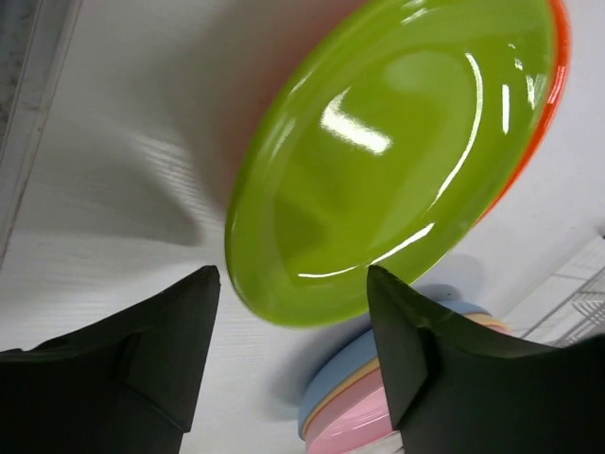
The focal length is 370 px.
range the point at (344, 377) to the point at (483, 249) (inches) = 5.5
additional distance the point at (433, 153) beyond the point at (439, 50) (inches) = 1.6
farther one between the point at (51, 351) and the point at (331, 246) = point at (331, 246)
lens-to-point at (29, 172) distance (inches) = 4.1
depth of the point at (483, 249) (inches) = 11.0
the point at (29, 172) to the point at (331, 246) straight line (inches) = 4.6
